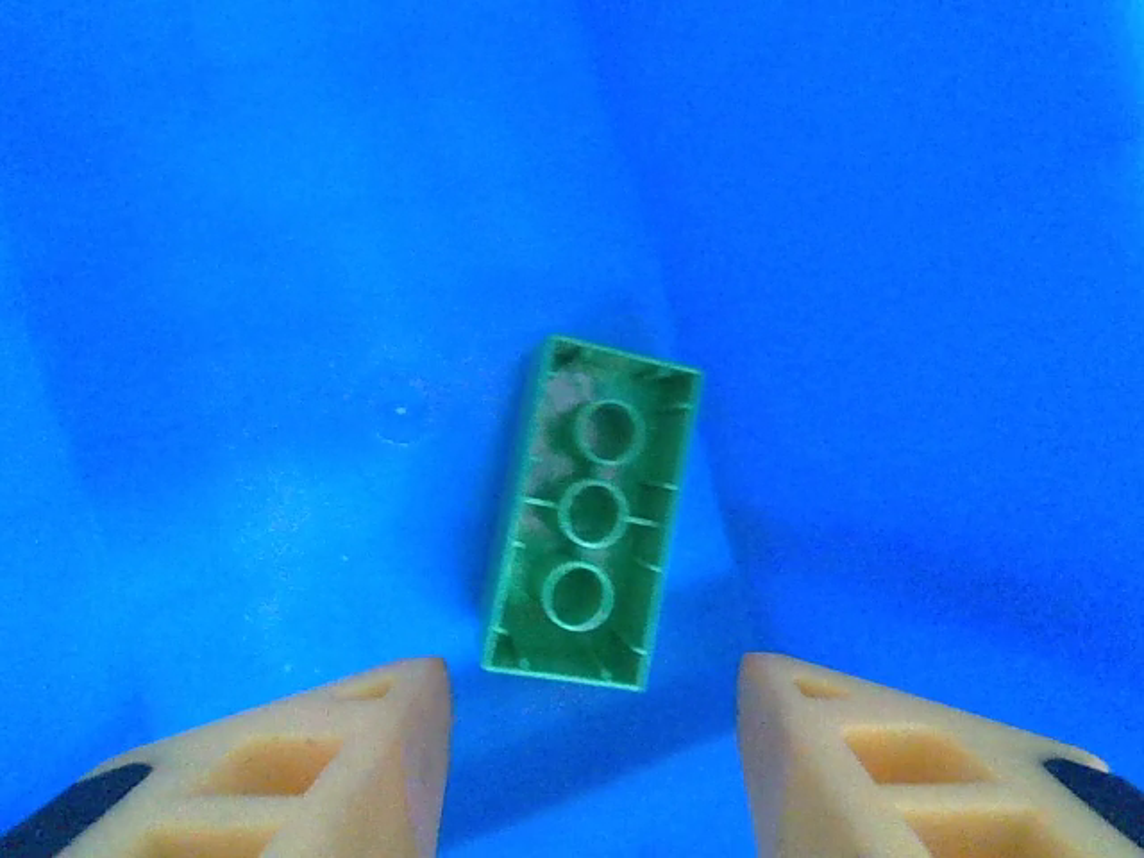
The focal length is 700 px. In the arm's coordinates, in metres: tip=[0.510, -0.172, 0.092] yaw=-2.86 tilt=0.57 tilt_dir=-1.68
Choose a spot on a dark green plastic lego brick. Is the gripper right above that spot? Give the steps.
Dark green plastic lego brick: pixel (594, 492)
Where the gripper would land: (533, 622)
Offset right in the image ≈ 0.012 m
Offset up in the image ≈ 0.026 m
Image right, in the arm's axes = (cos(yaw), sin(yaw)) = (cos(-2.86), sin(-2.86)) = (-0.961, -0.278)
Image up, in the arm's axes = (-sin(yaw), cos(yaw)) = (0.278, -0.961)
Move = offset right × image right + offset up × image up = 0.012 × (-0.961, -0.278) + 0.026 × (0.278, -0.961) = (-0.004, -0.028) m
Goal = tip + move = (0.510, -0.172) + (-0.004, -0.028) = (0.506, -0.200) m
Distance to move = √((-0.004)² + (-0.028)²) = 0.028 m
Lined up (within 0.02 m)? 0.028 ≥ 0.02, so no
